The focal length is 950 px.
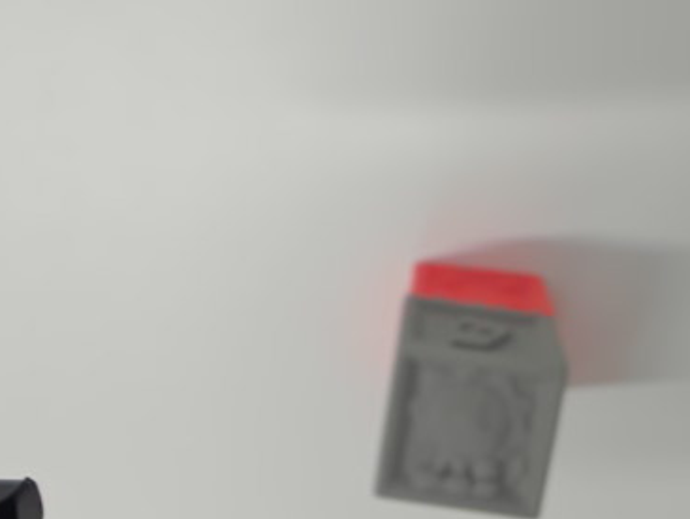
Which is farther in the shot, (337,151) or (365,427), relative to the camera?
(365,427)

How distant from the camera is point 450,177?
0.385m

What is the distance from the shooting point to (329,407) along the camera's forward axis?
0.414 metres

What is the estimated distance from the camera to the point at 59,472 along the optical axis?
0.435 meters

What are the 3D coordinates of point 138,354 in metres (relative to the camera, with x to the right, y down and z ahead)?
(-0.087, 0.040, 0.418)

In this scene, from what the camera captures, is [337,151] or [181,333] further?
[181,333]

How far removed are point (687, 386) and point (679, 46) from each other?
0.142 meters

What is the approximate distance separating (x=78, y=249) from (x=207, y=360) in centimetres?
7.0

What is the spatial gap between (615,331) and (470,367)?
12.3 centimetres

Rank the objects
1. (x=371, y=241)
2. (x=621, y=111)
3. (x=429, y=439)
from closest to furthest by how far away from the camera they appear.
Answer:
(x=429, y=439)
(x=621, y=111)
(x=371, y=241)

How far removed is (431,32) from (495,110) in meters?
0.039

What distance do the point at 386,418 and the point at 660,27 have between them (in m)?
0.189

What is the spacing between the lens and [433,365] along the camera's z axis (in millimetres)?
294

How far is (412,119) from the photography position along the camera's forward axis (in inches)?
15.02

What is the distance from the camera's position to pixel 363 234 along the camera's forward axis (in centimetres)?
39.5

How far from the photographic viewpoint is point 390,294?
400mm

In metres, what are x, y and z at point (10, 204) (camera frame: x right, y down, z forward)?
(-0.136, -0.023, 0.409)

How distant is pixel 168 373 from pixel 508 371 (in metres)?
0.180

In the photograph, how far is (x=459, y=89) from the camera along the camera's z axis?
0.377m

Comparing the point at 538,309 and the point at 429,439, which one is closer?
the point at 429,439

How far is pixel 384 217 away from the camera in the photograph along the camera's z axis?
0.392 m

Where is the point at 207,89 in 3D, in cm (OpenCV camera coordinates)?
(-5.4, -6.8, 38.8)

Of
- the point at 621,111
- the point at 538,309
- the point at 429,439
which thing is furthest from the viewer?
the point at 621,111
